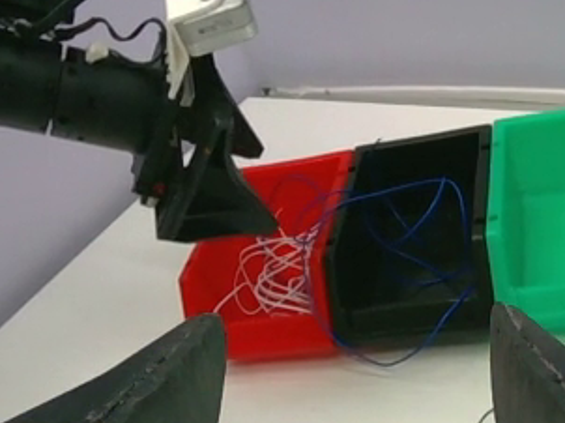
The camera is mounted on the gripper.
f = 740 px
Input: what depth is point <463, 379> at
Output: 49.7 cm.
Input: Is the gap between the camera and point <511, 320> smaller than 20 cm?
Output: Yes.
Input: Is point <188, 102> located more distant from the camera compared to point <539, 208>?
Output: No.
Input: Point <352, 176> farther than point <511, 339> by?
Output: 48.0 cm.
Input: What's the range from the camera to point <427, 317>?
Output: 50.4 cm.
